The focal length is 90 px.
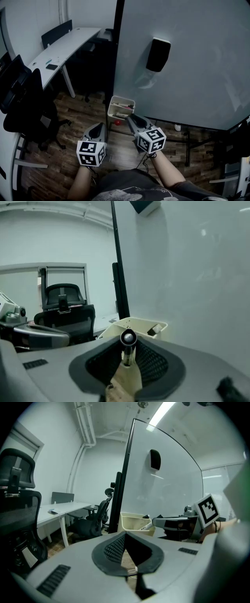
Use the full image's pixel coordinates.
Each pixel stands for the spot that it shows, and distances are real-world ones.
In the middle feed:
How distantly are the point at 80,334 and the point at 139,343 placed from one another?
846 mm

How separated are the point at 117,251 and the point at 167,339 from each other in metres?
0.265

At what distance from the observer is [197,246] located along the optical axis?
8.7 cm

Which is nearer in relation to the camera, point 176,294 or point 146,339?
point 146,339

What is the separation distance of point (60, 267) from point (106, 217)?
1489 millimetres

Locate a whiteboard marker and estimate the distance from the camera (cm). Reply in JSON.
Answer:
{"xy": [127, 342], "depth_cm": 9.4}

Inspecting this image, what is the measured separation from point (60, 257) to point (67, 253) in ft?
0.507

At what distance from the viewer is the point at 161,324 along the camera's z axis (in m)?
0.158

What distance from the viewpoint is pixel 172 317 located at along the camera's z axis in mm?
143

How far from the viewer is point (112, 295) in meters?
1.944

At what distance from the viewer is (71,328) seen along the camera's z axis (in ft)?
2.272

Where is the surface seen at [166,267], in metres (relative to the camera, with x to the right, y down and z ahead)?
(0.073, -0.059, 0.135)

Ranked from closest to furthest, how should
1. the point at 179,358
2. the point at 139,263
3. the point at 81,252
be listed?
the point at 179,358 < the point at 139,263 < the point at 81,252

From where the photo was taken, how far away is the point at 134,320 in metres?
0.217

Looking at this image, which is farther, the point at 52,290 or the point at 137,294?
the point at 52,290

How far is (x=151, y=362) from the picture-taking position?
0.229 feet

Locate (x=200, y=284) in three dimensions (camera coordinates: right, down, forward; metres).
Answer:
(0.108, -0.022, 0.098)

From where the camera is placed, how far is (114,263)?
0.816 feet
